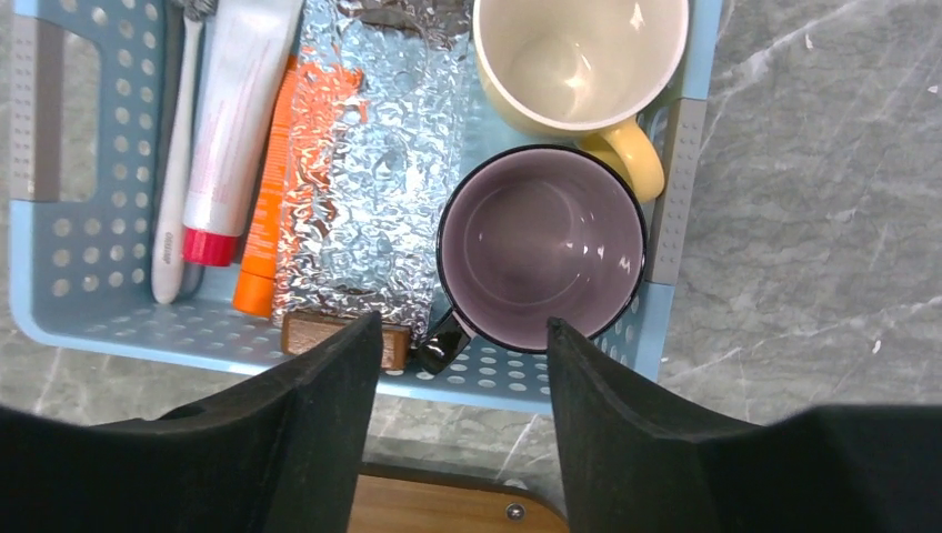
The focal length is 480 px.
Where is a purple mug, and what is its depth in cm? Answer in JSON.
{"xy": [541, 238], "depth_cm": 24.6}
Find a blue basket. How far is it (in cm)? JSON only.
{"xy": [68, 322], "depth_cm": 22.6}
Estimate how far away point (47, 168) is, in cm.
21.2
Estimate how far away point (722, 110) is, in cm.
28.1
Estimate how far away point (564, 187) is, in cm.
22.8
